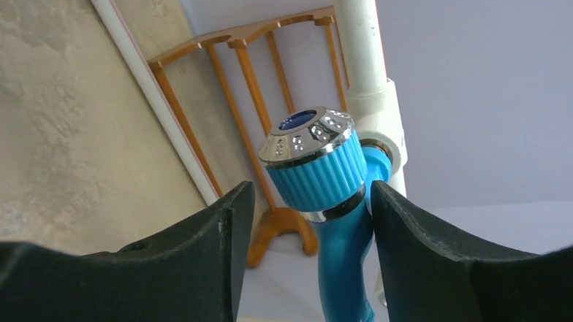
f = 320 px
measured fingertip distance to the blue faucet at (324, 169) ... 0.043 m
